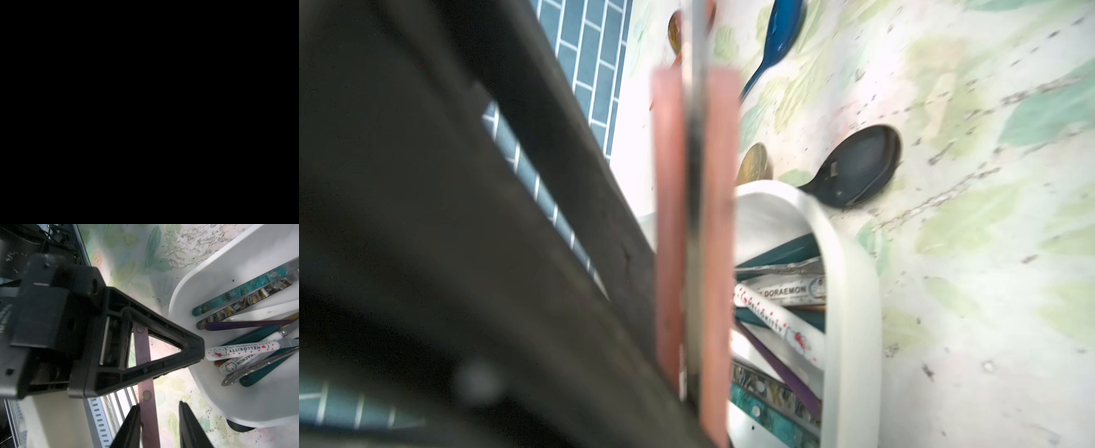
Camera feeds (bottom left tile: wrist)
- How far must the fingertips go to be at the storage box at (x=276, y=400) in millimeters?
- 150mm
